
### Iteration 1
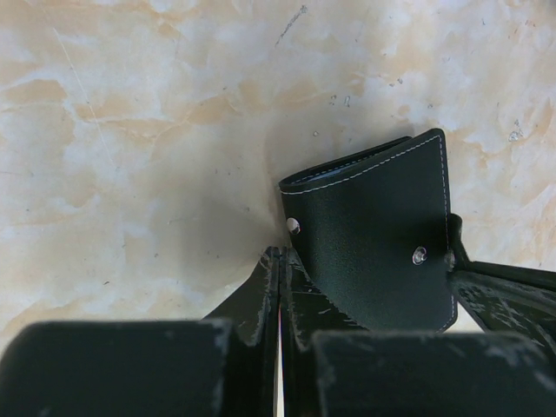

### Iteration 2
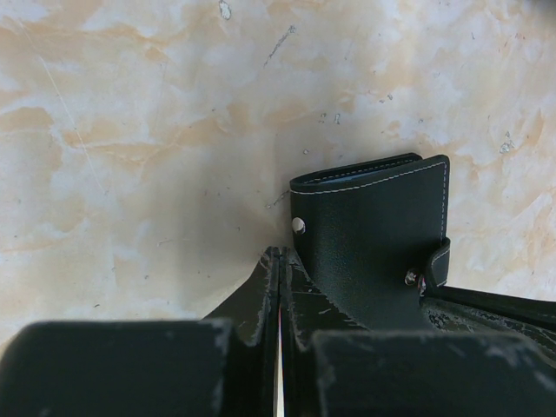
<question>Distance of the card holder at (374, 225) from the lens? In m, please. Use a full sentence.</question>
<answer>The card holder at (374, 225) is at a depth of 0.151 m.</answer>
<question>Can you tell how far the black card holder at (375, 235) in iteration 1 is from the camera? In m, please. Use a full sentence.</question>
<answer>The camera is separated from the black card holder at (375, 235) in iteration 1 by 0.155 m.</answer>
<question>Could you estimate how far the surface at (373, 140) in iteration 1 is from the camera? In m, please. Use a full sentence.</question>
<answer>From the lens, the surface at (373, 140) in iteration 1 is about 0.162 m away.</answer>
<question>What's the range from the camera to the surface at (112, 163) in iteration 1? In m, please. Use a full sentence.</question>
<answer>The distance between the lens and the surface at (112, 163) in iteration 1 is 0.118 m.</answer>
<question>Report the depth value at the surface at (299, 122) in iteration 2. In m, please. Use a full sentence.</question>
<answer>By my estimate, the surface at (299, 122) in iteration 2 is 0.144 m from the camera.</answer>
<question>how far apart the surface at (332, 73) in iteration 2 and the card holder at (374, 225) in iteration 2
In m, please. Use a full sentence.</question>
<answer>Measured in 3D, the distance from the surface at (332, 73) in iteration 2 to the card holder at (374, 225) in iteration 2 is 0.062 m.</answer>
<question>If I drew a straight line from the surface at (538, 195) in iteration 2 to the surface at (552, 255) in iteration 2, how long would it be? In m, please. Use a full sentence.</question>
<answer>The straight-line distance between the surface at (538, 195) in iteration 2 and the surface at (552, 255) in iteration 2 is 0.055 m.</answer>
